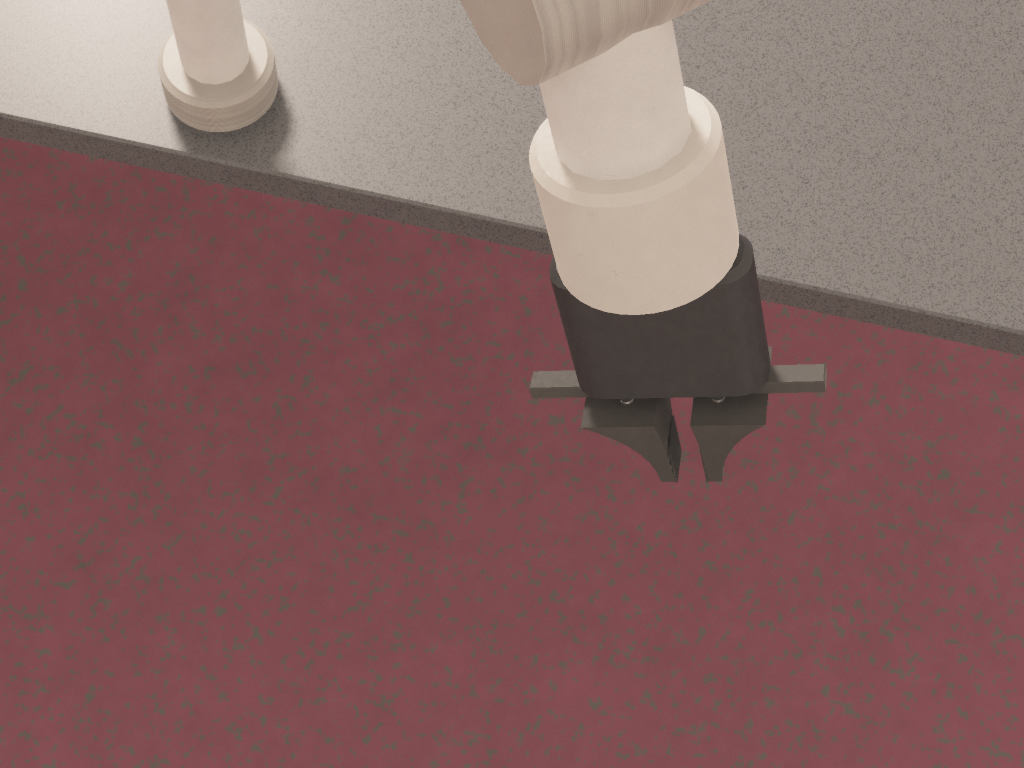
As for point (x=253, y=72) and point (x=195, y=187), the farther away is point (x=195, y=187).
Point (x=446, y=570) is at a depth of one hundred eighty-eight centimetres.
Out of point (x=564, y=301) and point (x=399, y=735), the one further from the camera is point (x=399, y=735).
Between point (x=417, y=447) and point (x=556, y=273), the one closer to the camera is point (x=556, y=273).
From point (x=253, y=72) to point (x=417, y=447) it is eighty-five centimetres.
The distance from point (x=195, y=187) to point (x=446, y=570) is fifty-seven centimetres.
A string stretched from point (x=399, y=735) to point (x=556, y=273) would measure one hundred twenty-six centimetres.
